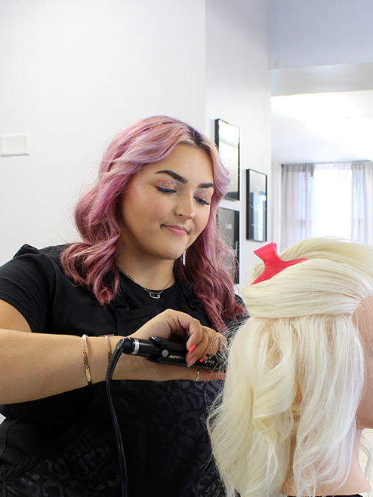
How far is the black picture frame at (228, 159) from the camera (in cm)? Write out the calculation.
Opposite edges: (227, 121), (226, 199)
Real span ≈ 28.1 cm
Span in the image = √((227 − 226)² + (199 − 121)²) = 78 px
Focal length ≈ 680 px
Distance = focal length × real span ÷ span in the image = 680 × 28.1 ÷ 78 = 245.0 cm
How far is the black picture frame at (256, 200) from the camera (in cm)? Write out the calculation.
Opposite edges: (256, 170), (256, 241)
Real span ≈ 28.6 cm
Span in the image = 241 − 170 = 71 px
Distance = focal length × real span ÷ span in the image = 680 × 28.6 ÷ 71 = 273.9 cm
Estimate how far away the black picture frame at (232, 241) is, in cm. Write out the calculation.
Opposite edges: (234, 209), (234, 284)
Real span ≈ 27.3 cm
Span in the image = 284 − 209 = 75 px
Distance = focal length × real span ÷ span in the image = 680 × 27.3 ÷ 75 = 247.5 cm
